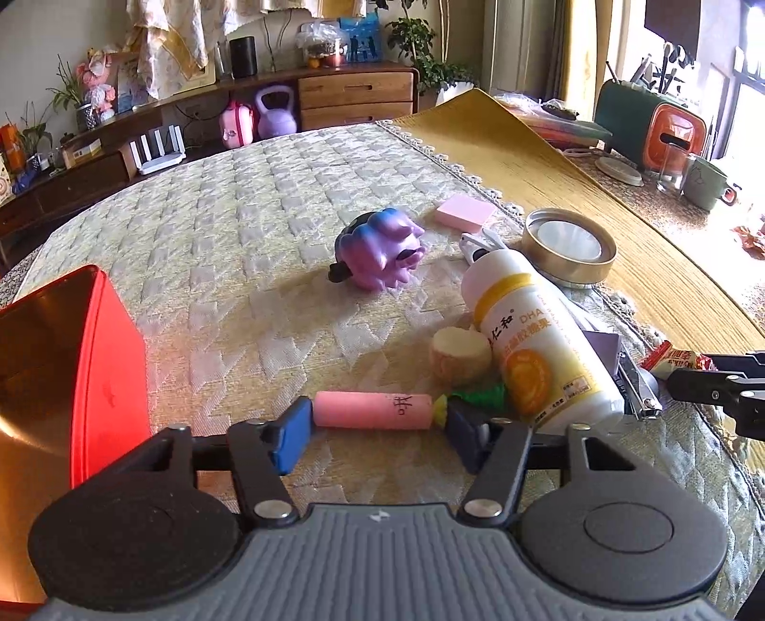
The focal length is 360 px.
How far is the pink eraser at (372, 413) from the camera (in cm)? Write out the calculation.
True size ≈ 1.6 cm
Edges: (372, 428), (373, 393)
Apparent size = sqrt((373 - 372)^2 + (428 - 393)^2) = 35 px
Distance = focal length * true size / apparent size = 360 * 1.6 / 35 = 16.5 cm
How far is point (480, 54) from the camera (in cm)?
138.6
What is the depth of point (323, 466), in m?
0.148
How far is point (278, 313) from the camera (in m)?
0.215
